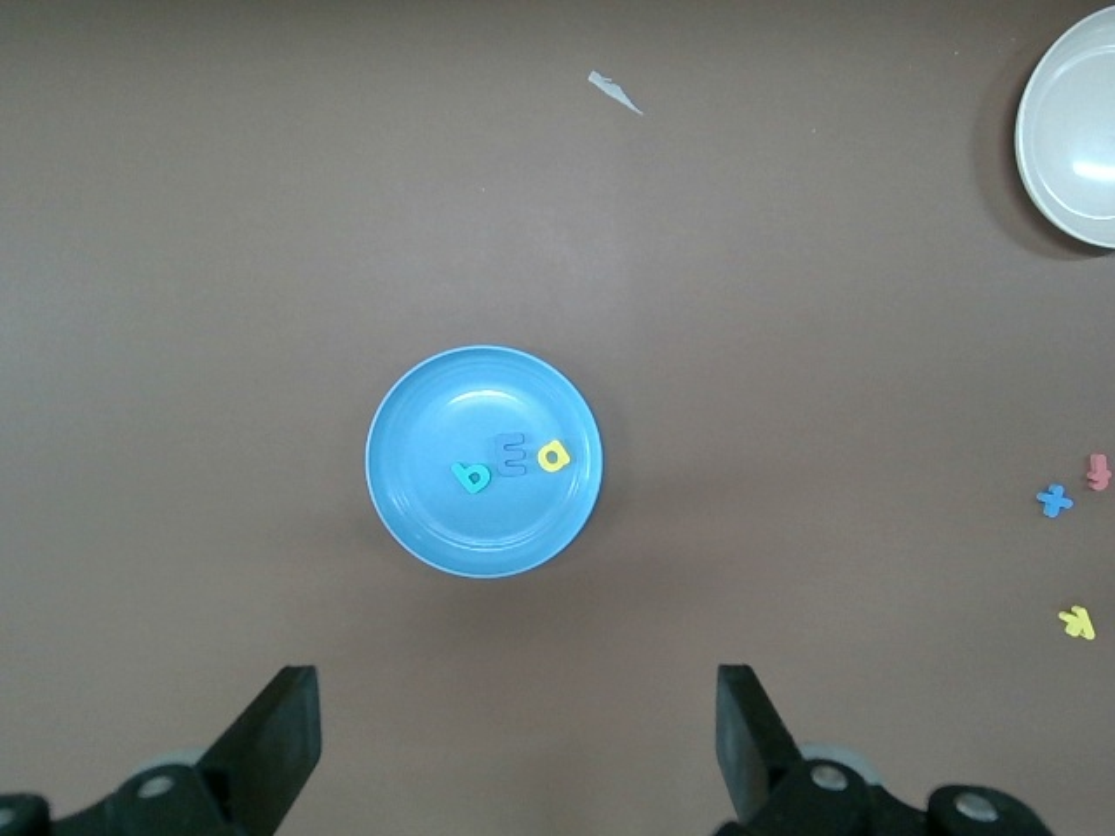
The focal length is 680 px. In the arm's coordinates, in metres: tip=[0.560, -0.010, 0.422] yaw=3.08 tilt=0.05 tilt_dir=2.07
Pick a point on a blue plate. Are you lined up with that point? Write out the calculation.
Blue plate: pixel (485, 457)
Going straight down, the gripper lands at: (537, 433)
Error right in the picture ≈ -0.046 m
Error up in the picture ≈ -0.020 m
Picture right, in the arm's axes = (cos(yaw), sin(yaw)) = (cos(3.08), sin(3.08)) = (-0.998, 0.062)
Picture up, in the arm's axes = (-sin(yaw), cos(yaw)) = (-0.062, -0.998)
Move = error right * picture right + error up * picture up = -0.046 * (-0.998, 0.062) + (-0.020) * (-0.062, -0.998) = (0.047, 0.017) m
New position = tip + move = (0.560, -0.010) + (0.047, 0.017) = (0.607, 0.007) m
Length of the move = sqrt(0.047^2 + 0.017^2) = 0.050 m
Lined up (within 0.02 m)? 0.050 >= 0.02, so no
